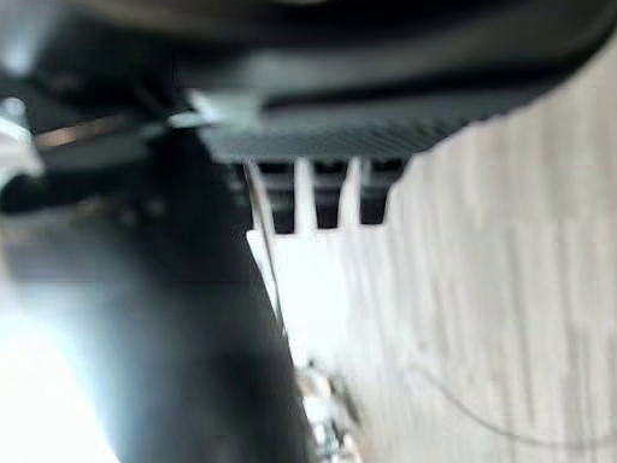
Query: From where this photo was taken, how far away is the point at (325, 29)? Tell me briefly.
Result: The camera is 6.1 centimetres from the point at (325, 29).
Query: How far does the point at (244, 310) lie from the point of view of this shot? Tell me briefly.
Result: About 9.4 centimetres from the camera.
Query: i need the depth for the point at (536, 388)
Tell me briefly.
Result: Around 87.0 centimetres.
